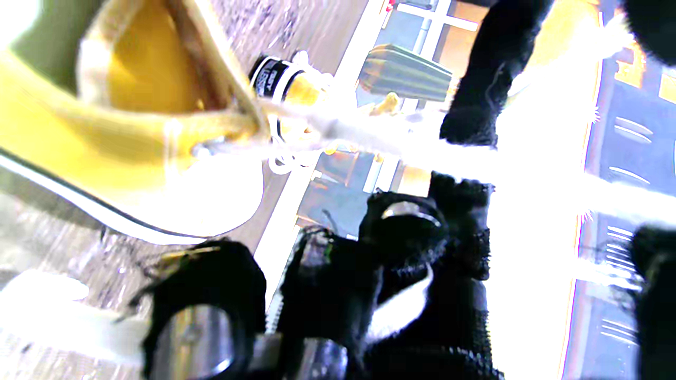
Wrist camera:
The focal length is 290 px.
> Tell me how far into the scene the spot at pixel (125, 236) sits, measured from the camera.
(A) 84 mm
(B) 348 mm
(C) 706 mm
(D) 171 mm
(D) 171 mm
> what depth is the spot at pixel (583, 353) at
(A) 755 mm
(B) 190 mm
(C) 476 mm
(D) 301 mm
(C) 476 mm
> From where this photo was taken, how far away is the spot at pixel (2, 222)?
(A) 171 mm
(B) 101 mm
(B) 101 mm
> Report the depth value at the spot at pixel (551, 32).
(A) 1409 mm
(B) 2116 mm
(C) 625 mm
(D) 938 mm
(C) 625 mm
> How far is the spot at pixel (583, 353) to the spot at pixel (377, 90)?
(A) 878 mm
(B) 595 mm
(B) 595 mm
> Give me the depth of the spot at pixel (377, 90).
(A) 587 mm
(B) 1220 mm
(A) 587 mm
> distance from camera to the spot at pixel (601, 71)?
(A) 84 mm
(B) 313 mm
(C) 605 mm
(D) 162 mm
(C) 605 mm
